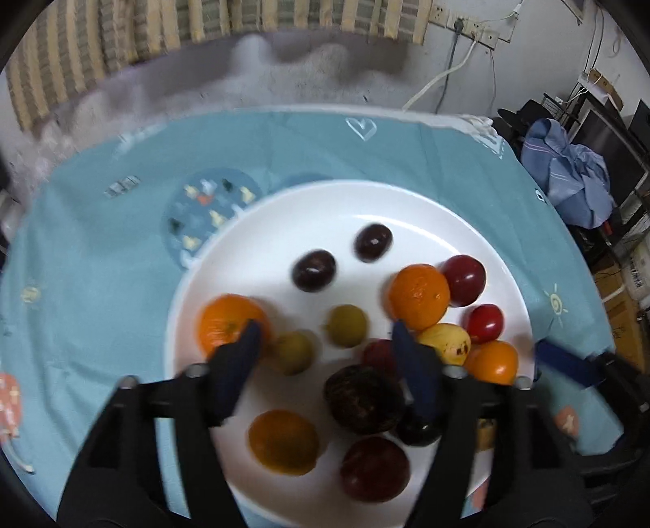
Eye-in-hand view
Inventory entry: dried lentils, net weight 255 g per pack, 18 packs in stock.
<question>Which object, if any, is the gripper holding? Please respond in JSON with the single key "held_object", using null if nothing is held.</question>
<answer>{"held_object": null}</answer>
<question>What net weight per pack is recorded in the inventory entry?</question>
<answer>The recorded net weight is 255 g per pack.</answer>
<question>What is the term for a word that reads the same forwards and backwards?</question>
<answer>A palindrome</answer>
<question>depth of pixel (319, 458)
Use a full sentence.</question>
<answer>Relative to the camera, pixel (319, 458) sits at a depth of 11.5 centimeters.</answer>
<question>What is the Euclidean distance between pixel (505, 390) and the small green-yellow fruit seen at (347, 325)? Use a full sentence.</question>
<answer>The distance from pixel (505, 390) to the small green-yellow fruit seen at (347, 325) is 9.9 centimeters.</answer>
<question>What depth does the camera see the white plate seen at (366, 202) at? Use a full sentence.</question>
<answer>From the look of it, the white plate seen at (366, 202) is 20.0 centimeters from the camera.</answer>
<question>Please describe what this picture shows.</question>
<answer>A black two-fingered gripper is positioned over a white plate of assorted round and oval fruits, which stands on a table with a patterned blue-green covering.</answer>
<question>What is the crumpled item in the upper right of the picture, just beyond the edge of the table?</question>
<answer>A blue cloth</answer>
